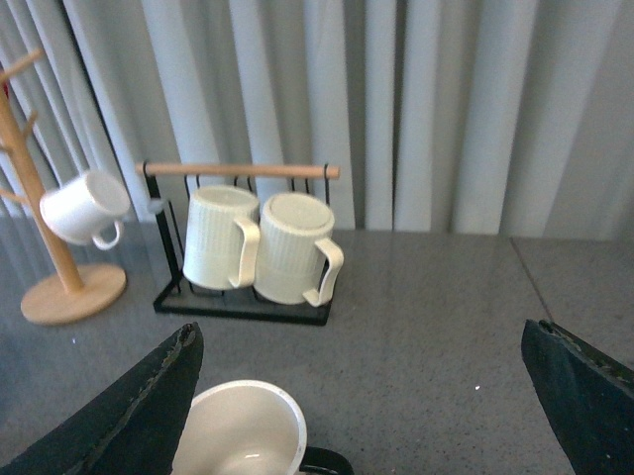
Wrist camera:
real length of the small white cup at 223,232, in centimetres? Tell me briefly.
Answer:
12.2 centimeters, roughly.
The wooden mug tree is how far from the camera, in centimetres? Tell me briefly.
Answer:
It's about 54.2 centimeters away.
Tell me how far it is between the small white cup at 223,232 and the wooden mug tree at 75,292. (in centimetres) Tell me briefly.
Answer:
I get 27.9 centimeters.
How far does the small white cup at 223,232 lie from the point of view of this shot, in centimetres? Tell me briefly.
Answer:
41.6 centimeters or so.
